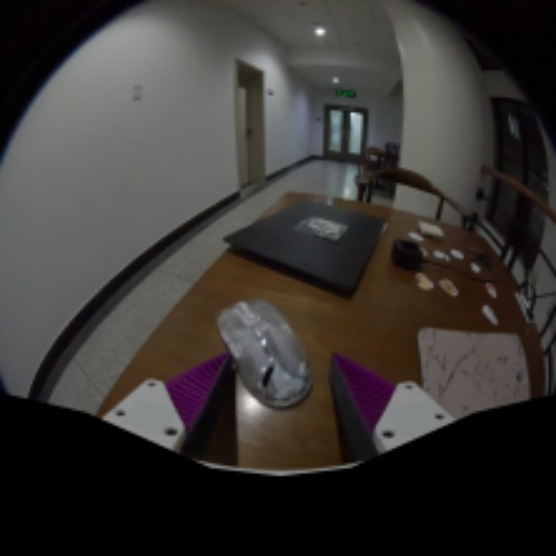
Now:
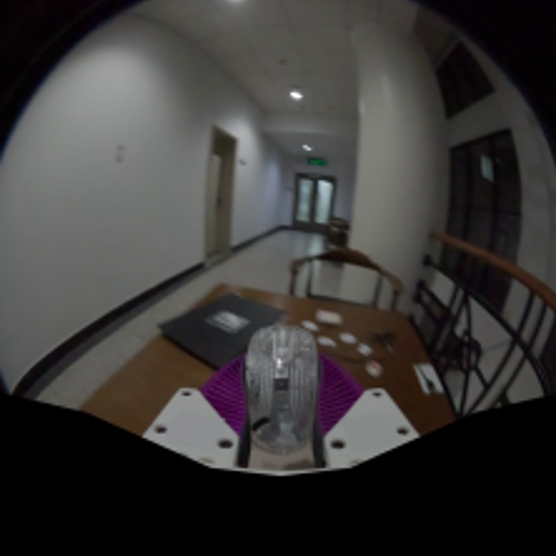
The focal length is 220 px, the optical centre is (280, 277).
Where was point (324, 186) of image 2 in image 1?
[355, 117]
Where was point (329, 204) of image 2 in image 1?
[361, 134]
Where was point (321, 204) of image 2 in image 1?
[353, 134]
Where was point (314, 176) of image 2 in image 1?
[344, 108]
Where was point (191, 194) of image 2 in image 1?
[220, 124]
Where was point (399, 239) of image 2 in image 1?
[454, 168]
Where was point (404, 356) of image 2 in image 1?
[504, 281]
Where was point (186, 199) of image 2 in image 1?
[215, 129]
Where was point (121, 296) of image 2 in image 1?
[152, 237]
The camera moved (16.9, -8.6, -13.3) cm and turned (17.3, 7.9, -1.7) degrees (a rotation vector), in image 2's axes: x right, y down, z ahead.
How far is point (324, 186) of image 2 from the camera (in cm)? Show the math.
Same point in image 1: (355, 117)
Lens distortion: too large to triangulate
Depth ≈ 648.4 cm
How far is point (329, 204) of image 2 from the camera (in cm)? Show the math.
Same point in image 1: (361, 134)
Lens distortion: too large to triangulate
Depth ≈ 663.4 cm
